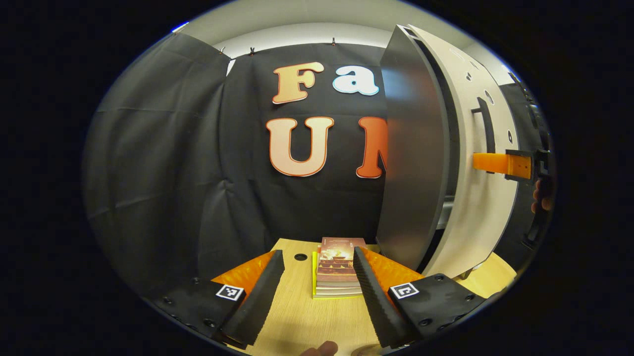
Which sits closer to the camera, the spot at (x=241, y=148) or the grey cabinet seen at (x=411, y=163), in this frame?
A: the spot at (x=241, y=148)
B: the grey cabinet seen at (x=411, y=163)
B
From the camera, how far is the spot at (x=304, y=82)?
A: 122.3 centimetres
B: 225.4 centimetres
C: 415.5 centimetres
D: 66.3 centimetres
D
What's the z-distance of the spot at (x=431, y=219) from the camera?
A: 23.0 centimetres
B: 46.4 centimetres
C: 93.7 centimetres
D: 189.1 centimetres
A
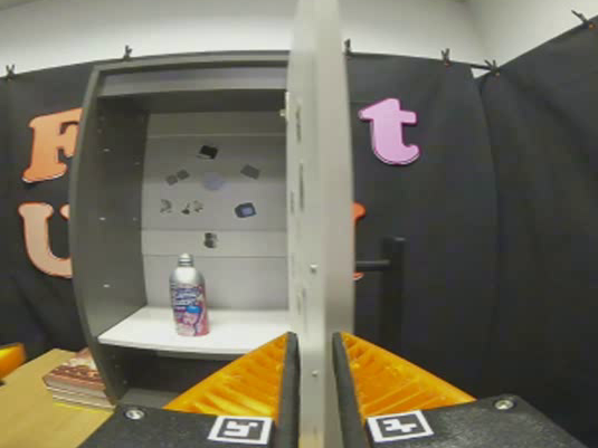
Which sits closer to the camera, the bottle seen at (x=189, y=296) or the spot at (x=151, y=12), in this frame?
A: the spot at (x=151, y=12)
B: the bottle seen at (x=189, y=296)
B
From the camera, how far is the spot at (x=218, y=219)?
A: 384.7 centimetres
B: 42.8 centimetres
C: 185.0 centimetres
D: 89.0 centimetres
D
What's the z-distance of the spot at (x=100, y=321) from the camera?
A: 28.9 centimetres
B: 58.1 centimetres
B
